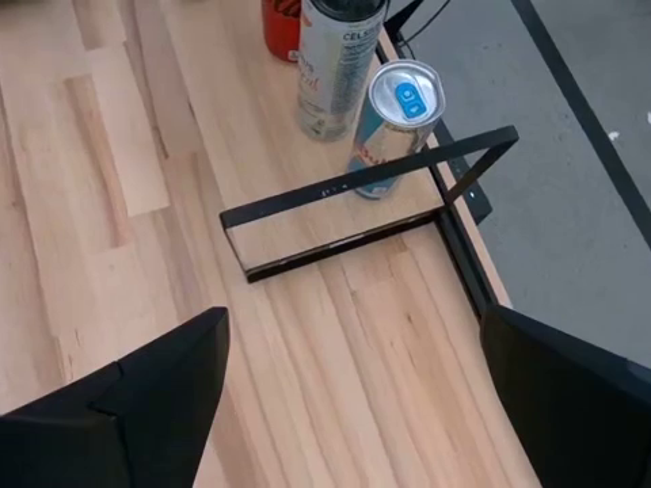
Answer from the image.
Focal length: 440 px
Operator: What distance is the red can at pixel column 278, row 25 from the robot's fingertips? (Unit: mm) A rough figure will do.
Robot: 363 mm
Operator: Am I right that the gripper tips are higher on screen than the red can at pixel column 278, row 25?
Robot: no
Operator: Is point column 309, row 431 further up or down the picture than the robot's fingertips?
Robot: down
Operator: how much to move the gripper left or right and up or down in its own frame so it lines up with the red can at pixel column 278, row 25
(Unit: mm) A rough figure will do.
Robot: 47 mm left; 104 mm up
